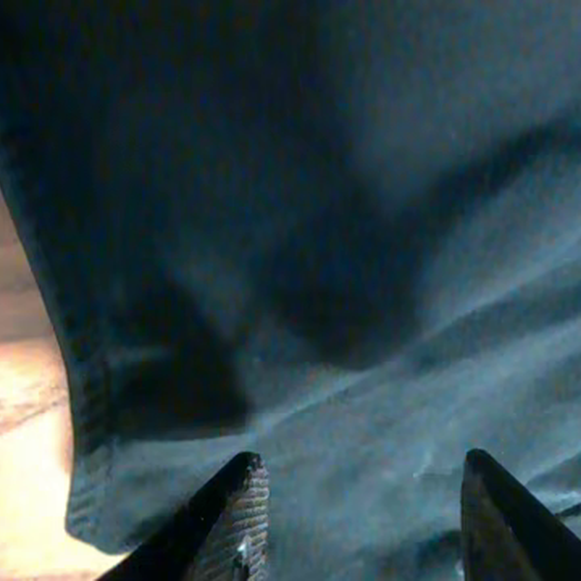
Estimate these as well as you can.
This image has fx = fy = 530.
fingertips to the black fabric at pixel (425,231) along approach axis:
2.9 centimeters
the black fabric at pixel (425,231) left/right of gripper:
right
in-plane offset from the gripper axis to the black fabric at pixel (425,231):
right: 1.5 centimeters; up: 3.7 centimeters
